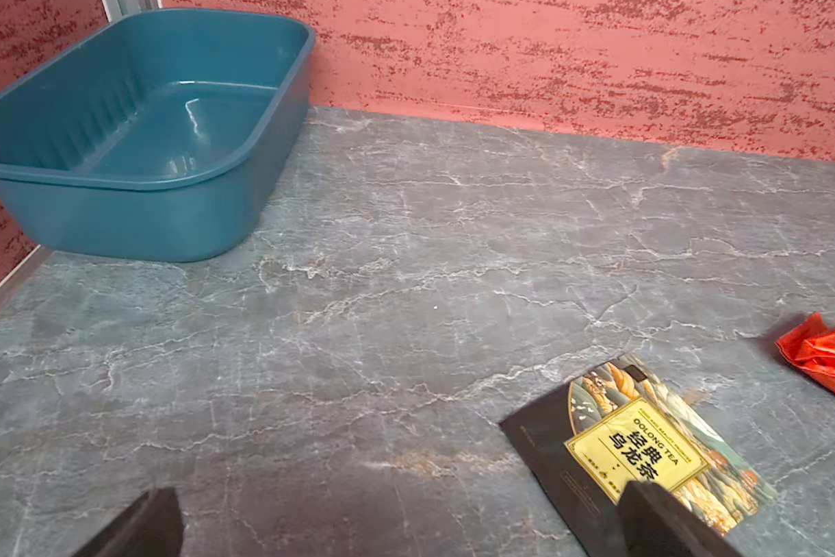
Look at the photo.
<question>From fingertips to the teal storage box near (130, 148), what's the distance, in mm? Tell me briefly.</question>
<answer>Close to 363 millimetres.</answer>
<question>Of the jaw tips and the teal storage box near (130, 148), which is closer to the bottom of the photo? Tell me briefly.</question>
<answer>The jaw tips are closer to the bottom edge than the teal storage box near (130, 148).</answer>
